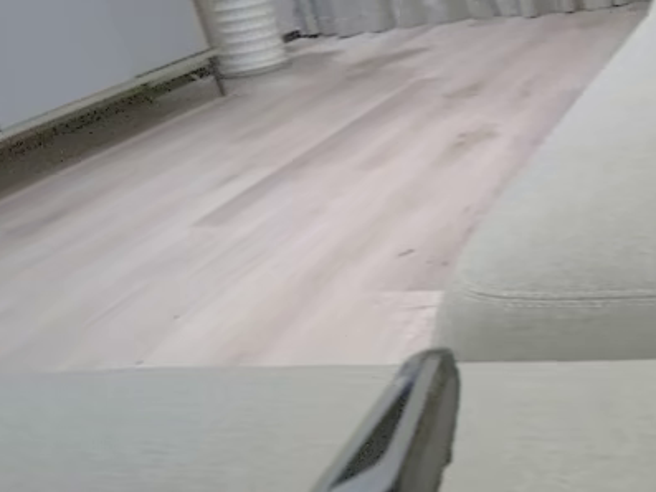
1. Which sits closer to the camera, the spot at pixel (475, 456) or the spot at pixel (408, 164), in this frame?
spot at pixel (475, 456)
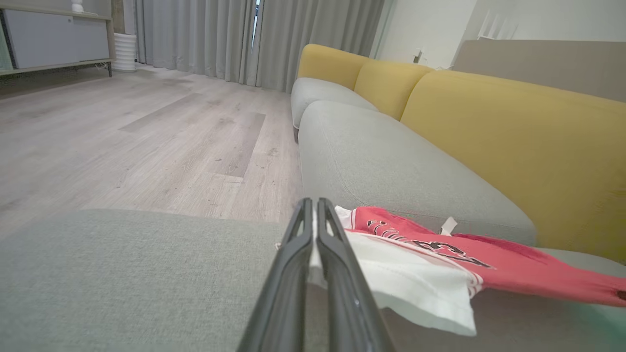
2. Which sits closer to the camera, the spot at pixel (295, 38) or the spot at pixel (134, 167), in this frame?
spot at pixel (134, 167)
